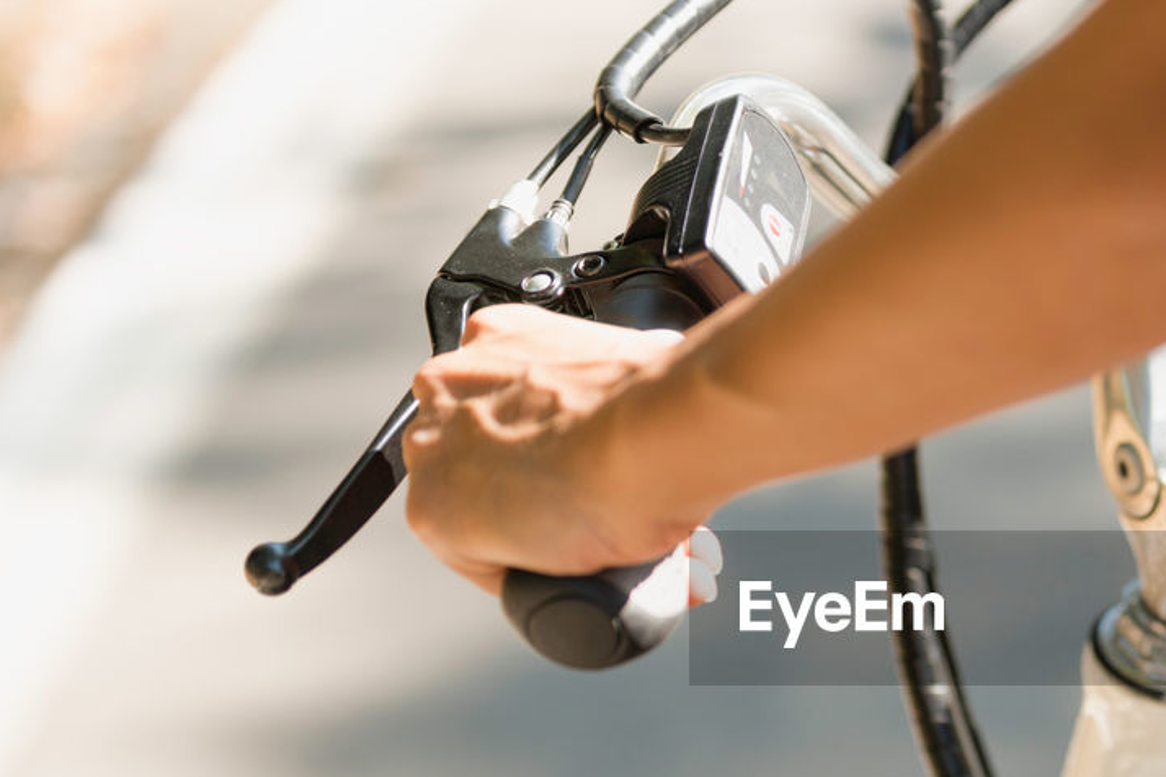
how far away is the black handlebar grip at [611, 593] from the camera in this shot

Approximately 73.6 cm.

